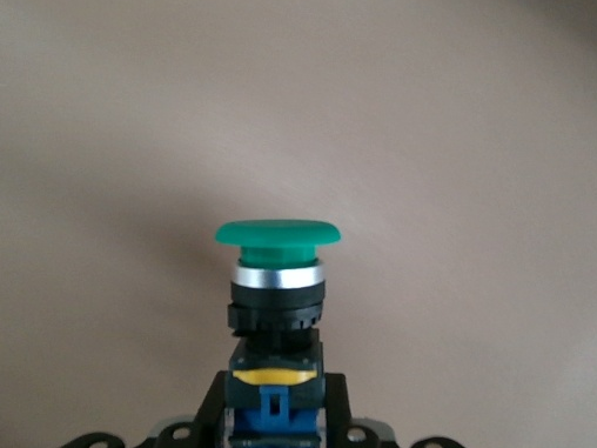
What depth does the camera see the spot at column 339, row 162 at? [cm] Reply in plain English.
Measured from the camera, the spot at column 339, row 162 is 31 cm away.
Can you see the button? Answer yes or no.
Yes
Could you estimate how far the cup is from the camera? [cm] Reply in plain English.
The camera can't see the cup from here.
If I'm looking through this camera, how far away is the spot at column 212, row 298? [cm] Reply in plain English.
Looking through the camera, the spot at column 212, row 298 is about 31 cm away.
